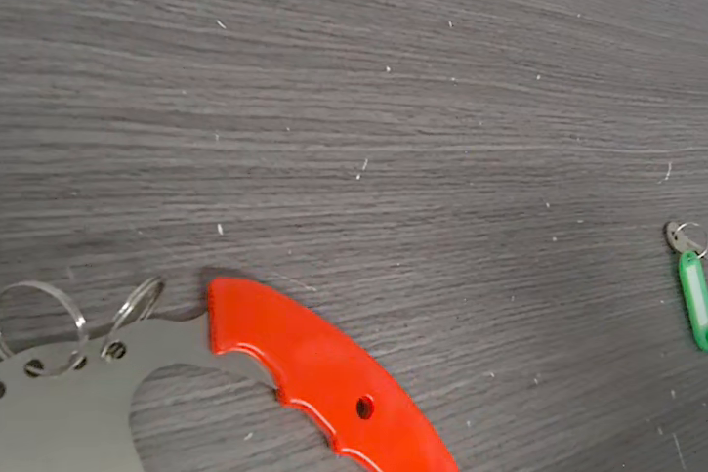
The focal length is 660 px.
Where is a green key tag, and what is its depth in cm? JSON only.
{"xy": [696, 300], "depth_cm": 33.3}
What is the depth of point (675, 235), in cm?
34.0
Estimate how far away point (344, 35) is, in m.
0.237
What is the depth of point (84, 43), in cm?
18.0
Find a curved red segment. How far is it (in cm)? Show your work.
Position in the image: (332, 381)
Edges: (323, 432), (383, 369)
Size in pixels = √((383 − 323)² + (432 − 369)²) = 87 px
Real size ≈ 2.8 cm
Distance from the camera = focal length × real size / size in pixels = 660 × 2.8 / 87 = 21.2 cm
